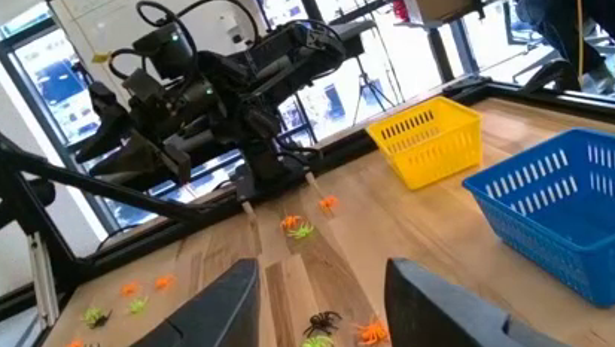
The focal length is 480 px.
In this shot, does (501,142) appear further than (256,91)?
No

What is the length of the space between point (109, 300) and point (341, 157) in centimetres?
40.5

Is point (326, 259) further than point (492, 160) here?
No

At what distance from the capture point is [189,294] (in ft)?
1.874

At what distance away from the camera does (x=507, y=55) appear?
11.378 feet

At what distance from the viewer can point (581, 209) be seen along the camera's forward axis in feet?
1.359

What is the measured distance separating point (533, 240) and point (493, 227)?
7.4 centimetres

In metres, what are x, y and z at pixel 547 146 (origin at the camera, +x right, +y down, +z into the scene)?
(0.204, -0.022, 0.425)

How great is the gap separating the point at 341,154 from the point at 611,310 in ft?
1.646

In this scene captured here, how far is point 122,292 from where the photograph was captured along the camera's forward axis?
0.656 m

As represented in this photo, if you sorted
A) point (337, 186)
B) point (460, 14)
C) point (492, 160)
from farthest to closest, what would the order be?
point (460, 14) → point (337, 186) → point (492, 160)

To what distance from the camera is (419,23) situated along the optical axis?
2.483 meters

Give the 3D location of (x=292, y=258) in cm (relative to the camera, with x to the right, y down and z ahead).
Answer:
(-1.7, 9.7, 54.8)

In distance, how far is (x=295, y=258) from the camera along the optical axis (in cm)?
54.4

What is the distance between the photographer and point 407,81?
3214 millimetres

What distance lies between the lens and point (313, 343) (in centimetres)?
39.3

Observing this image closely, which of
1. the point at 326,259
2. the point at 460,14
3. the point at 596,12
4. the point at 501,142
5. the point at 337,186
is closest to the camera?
the point at 326,259

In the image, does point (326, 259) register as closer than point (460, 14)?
Yes

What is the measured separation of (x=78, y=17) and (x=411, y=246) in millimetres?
2908

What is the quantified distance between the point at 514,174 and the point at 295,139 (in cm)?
48.8

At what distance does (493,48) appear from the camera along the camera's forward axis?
3451 mm

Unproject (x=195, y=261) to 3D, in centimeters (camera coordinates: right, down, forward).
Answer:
(-15.4, 12.2, 65.8)

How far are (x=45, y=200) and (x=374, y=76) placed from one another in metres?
2.655
